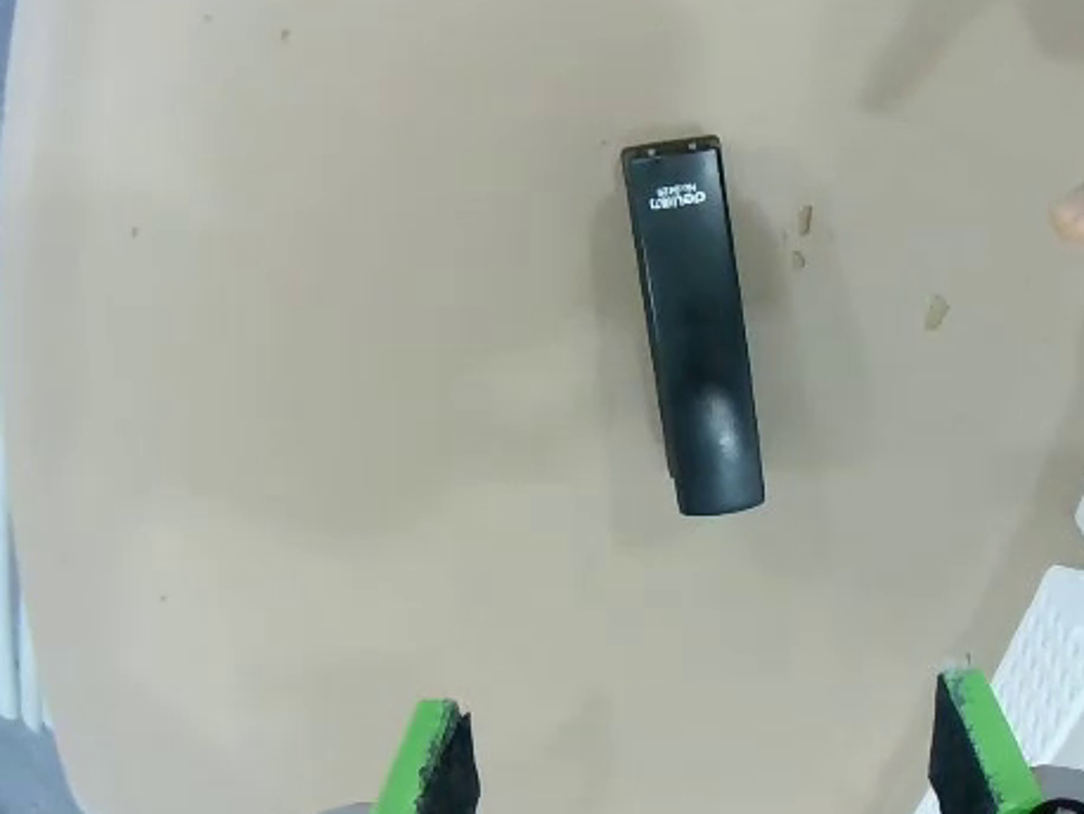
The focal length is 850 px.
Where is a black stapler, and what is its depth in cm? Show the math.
Position in the image: (692, 325)
Edge pixels: (668, 140), (722, 515)
Size in the image = √((722 − 668)² + (515 − 140)²) = 379 px
Actual size ≈ 11.7 cm
Depth = focal length × actual size / size in the image = 850 × 11.7 / 379 = 26.2 cm
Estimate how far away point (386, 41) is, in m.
0.251
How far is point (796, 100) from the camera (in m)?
0.264
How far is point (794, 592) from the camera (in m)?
0.344
